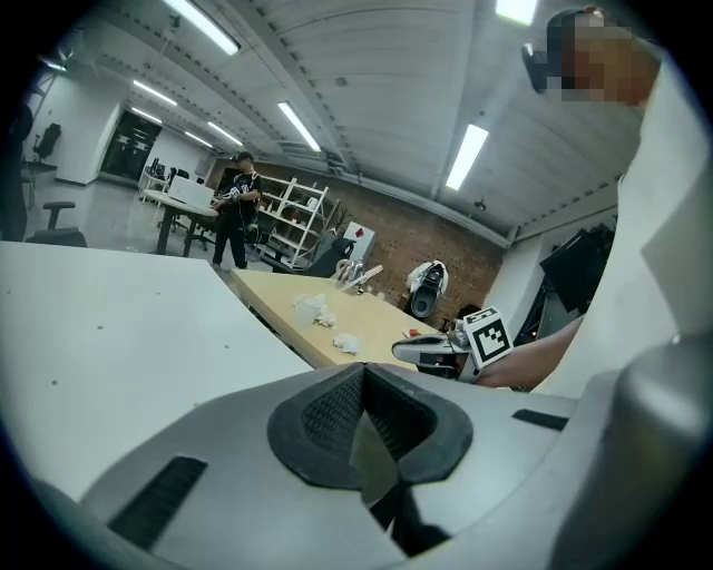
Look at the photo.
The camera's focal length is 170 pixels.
the spot at pixel 270,336 to the spot at pixel 423,167 straight line (metres) ... 3.3
Euclidean the spot at pixel 284,159–the brick back wall at 423,239 (metres) ... 4.4
nearer of the spot at pixel 429,308 and the spot at pixel 347,178 ... spot at pixel 429,308
depth to the brick back wall at 423,239 (metres) ... 3.3
the spot at pixel 374,220 z-depth (metres) ... 3.6
